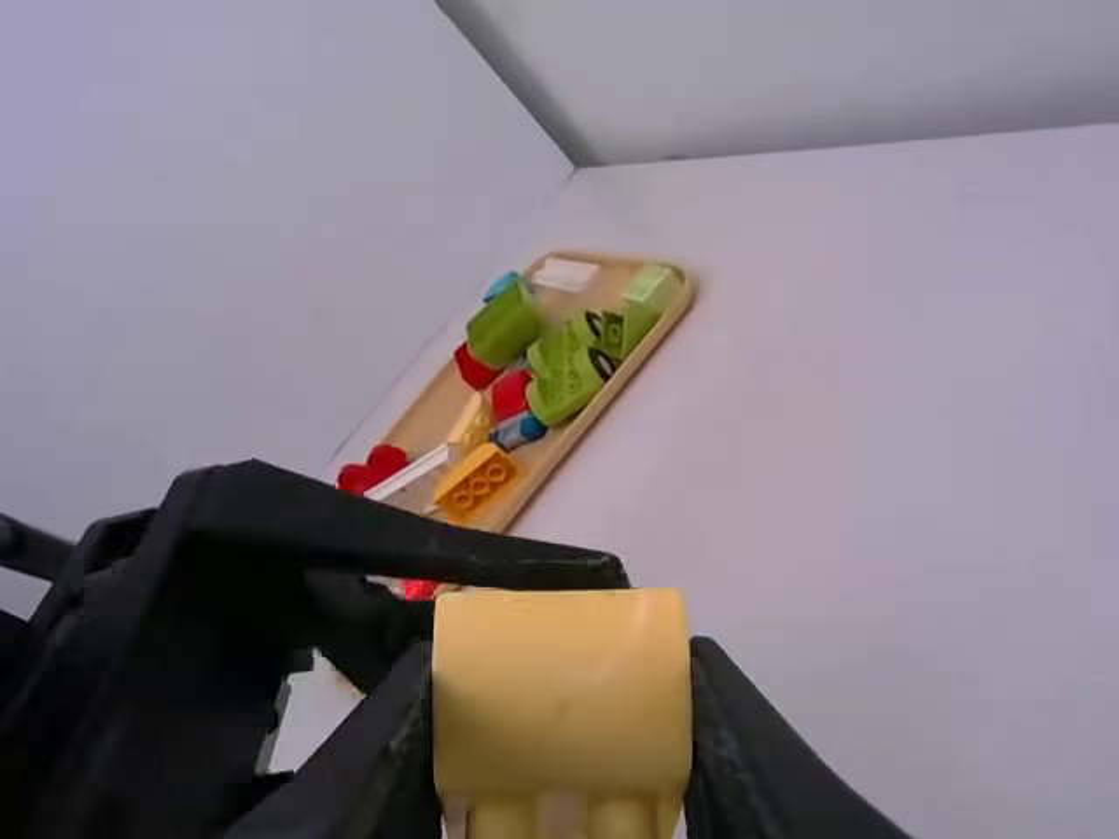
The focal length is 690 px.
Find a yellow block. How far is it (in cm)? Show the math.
Pixel: (560, 691)
Edge pixels: (434, 714), (691, 714)
Size in the image = 691 - 434 = 257 px
Physical size ≈ 3.1 cm
Distance = focal length * physical size / size in the image = 690 * 3.1 / 257 = 8.3 cm
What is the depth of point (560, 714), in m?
0.08
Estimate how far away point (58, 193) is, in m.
0.60
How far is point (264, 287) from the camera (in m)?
0.70
